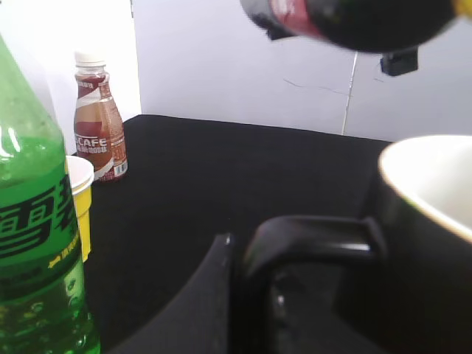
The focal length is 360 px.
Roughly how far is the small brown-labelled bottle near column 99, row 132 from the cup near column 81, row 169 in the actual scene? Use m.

0.130

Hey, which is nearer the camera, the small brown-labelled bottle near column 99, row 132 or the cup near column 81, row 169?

cup

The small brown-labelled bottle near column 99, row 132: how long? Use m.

0.153

